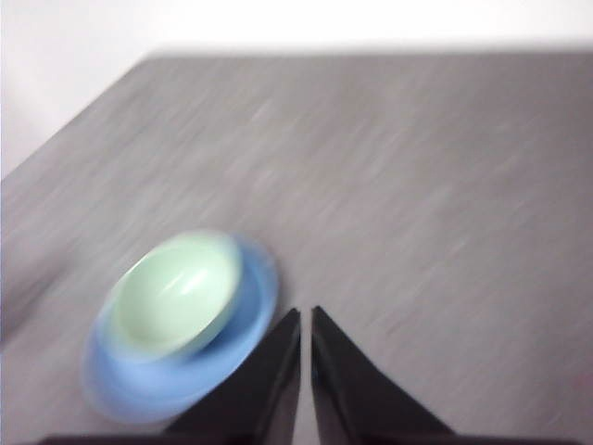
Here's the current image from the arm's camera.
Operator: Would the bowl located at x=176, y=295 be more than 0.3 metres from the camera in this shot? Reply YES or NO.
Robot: YES.
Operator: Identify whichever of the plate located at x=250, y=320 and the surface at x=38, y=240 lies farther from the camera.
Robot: The surface at x=38, y=240, by depth.
